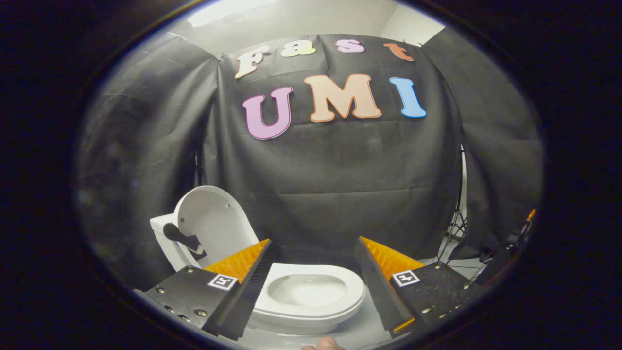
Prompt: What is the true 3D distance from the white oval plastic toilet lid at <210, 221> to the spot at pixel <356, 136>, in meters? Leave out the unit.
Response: 0.740

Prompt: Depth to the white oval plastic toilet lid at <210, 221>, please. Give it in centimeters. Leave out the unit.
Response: 44.8

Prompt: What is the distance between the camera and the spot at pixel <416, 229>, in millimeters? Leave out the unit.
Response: 680

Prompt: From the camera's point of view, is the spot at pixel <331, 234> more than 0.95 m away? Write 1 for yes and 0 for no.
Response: 0

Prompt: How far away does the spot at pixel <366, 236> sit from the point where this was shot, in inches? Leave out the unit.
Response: 28.5

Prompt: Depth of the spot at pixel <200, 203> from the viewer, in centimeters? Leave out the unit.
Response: 41.4

